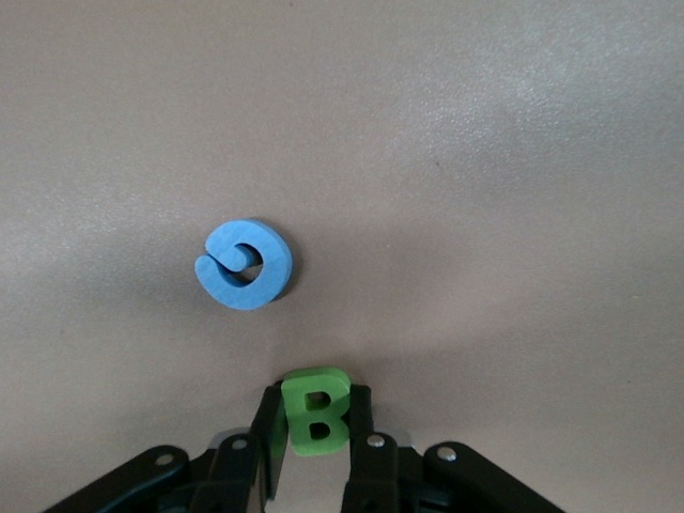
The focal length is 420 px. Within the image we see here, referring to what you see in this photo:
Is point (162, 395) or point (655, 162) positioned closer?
point (655, 162)

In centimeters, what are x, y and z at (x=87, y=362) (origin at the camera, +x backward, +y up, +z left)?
(-16.2, -4.1, 10.2)

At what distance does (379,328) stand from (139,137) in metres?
0.11

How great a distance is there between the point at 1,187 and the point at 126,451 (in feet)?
0.37

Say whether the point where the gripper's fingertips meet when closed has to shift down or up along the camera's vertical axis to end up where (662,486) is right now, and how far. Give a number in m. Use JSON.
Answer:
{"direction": "down", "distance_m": 0.027}

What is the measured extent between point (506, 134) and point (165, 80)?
120 mm

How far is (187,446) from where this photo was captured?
0.543ft

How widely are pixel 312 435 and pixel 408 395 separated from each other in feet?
0.13

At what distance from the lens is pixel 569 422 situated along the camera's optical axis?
15.4cm

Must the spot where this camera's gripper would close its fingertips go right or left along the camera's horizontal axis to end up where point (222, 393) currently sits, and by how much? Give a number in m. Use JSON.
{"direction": "left", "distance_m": 0.037}

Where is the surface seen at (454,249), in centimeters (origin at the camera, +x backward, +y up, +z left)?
(-14.7, 0.3, -3.9)

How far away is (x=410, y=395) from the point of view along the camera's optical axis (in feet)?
0.51

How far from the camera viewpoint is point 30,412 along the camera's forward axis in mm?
167

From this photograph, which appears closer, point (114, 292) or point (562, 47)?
point (562, 47)

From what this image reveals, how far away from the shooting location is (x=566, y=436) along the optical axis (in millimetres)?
155

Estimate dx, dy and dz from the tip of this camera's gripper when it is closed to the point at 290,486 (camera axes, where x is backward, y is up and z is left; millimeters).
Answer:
(-2, -33, 11)

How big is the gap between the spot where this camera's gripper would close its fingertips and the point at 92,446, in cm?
9.4

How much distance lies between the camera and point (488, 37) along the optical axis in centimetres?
13.6

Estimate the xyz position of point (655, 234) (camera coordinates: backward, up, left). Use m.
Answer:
(-0.142, 0.008, -0.108)

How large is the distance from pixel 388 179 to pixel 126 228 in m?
0.10

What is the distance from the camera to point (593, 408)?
153 mm

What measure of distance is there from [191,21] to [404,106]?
0.258 feet

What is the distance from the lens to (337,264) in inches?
5.92

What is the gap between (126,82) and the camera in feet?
0.47
